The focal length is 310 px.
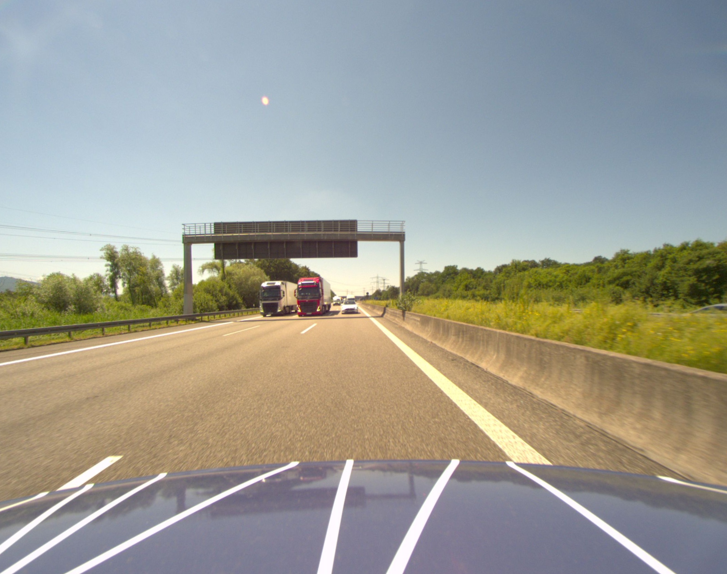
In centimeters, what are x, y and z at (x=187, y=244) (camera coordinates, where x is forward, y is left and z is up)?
(2791, 1608, 382)

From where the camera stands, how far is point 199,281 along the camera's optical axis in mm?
44344

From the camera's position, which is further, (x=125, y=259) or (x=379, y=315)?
(x=125, y=259)

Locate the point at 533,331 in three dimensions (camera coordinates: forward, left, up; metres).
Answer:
(6.00, -3.18, -0.85)

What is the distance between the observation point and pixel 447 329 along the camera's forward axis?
9.46 m

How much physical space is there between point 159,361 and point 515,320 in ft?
33.1

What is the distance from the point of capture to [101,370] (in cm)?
778

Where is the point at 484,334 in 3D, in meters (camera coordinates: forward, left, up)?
(6.96, -2.65, -1.05)

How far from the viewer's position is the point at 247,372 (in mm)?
7147

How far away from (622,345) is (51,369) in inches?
508

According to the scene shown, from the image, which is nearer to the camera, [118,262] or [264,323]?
[264,323]

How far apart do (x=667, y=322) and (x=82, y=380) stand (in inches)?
437

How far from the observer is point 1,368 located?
8357 mm

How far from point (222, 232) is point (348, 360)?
2436cm

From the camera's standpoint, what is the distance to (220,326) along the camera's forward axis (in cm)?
2152

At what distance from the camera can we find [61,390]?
592cm

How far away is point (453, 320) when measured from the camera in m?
10.5

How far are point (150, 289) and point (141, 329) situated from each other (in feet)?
131

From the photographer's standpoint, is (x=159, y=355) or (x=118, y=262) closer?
(x=159, y=355)

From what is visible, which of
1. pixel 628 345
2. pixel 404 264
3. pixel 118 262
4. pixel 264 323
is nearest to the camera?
pixel 628 345

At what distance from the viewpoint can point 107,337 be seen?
15.8m

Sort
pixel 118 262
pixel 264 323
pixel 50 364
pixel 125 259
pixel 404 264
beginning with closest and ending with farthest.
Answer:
1. pixel 50 364
2. pixel 264 323
3. pixel 404 264
4. pixel 118 262
5. pixel 125 259

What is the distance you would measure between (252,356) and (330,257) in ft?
67.5
